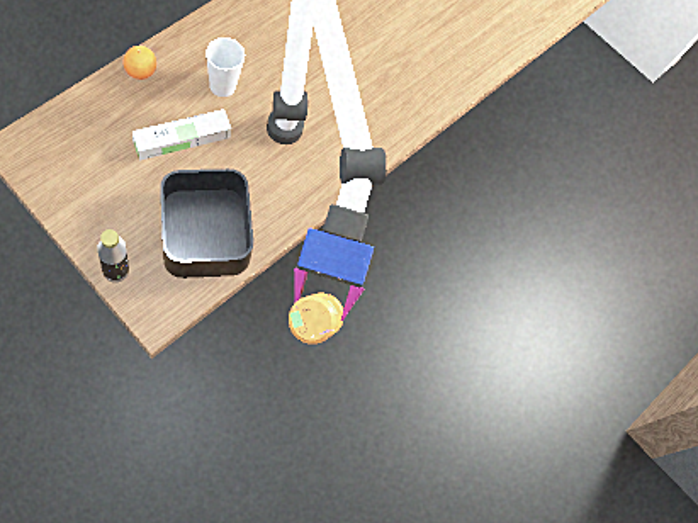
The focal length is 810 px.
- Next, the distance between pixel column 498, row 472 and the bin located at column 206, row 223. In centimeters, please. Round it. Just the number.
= 108
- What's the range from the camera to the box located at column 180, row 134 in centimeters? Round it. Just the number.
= 160
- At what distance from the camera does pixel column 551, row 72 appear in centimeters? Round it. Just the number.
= 269
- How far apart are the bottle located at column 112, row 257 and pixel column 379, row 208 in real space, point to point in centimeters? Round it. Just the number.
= 112
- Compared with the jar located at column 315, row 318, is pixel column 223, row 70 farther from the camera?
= Yes.
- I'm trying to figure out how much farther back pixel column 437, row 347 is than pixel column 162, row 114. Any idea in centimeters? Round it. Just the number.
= 60
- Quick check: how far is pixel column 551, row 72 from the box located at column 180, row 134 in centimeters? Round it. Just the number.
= 152
